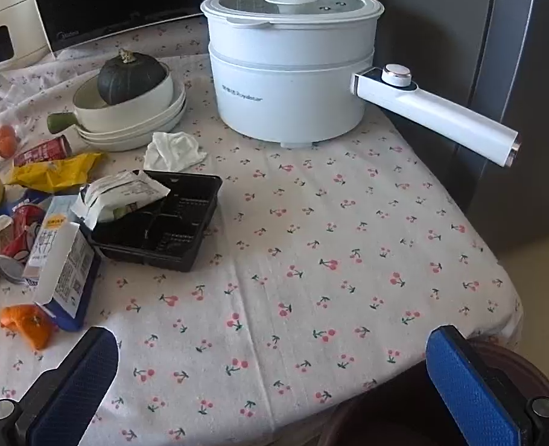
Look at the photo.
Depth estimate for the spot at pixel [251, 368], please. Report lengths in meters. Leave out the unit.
0.276
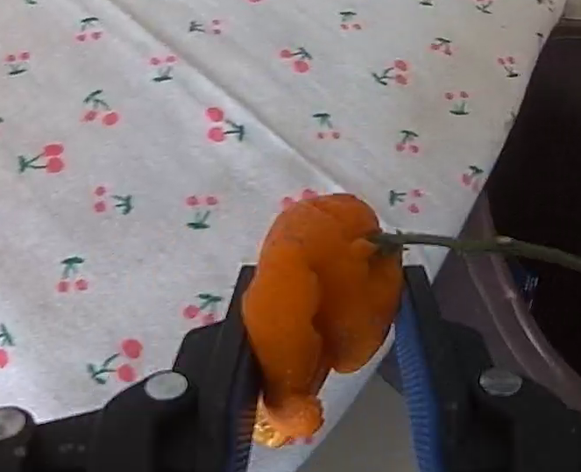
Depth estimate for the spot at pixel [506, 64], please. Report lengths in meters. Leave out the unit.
0.225
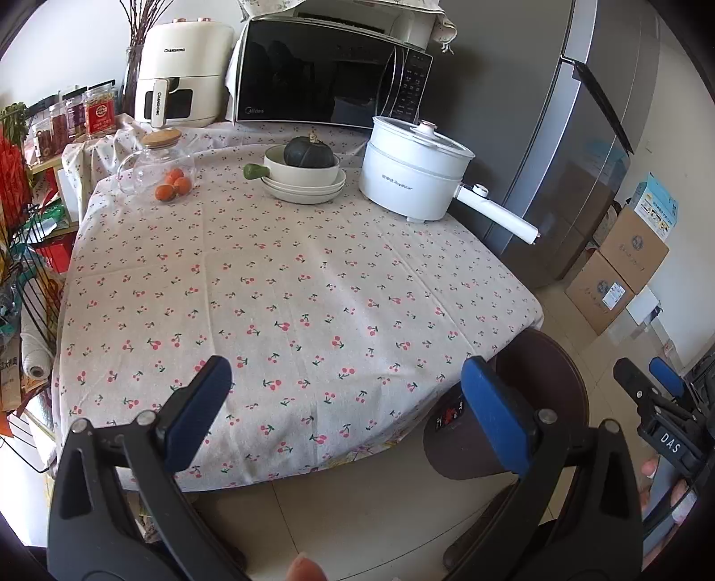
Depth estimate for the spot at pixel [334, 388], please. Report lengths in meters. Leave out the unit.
0.253
